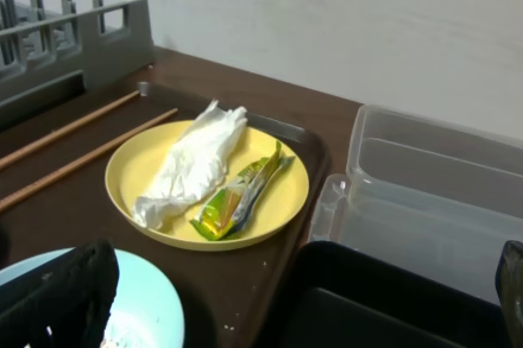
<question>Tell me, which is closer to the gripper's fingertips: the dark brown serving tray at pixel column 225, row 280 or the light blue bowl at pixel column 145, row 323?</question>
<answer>the light blue bowl</answer>
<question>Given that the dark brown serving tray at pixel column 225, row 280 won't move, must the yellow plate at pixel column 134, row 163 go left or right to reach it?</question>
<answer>right</answer>
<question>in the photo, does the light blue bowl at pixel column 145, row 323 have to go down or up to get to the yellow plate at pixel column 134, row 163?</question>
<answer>up</answer>
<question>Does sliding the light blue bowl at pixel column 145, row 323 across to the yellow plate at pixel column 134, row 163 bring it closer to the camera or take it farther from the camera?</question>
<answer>farther</answer>
